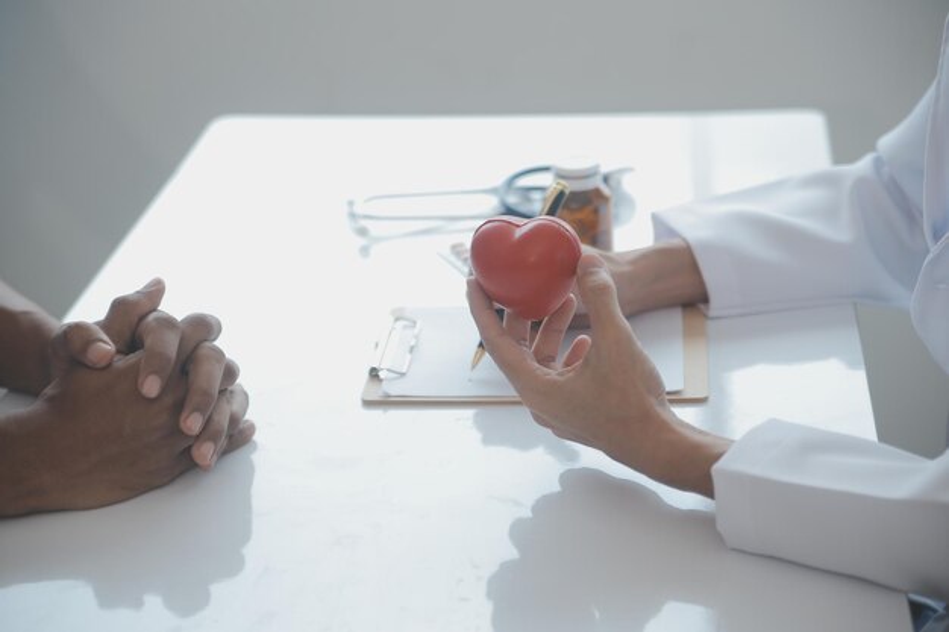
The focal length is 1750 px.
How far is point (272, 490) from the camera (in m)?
1.373
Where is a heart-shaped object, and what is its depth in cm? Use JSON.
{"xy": [526, 262], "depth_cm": 138.2}
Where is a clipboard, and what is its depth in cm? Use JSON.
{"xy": [414, 331], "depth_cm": 156.6}
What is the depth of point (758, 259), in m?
1.577
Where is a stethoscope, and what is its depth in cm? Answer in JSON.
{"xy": [502, 196], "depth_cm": 176.4}
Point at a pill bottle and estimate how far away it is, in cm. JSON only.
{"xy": [587, 200], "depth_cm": 163.2}
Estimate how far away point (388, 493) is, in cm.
136.0
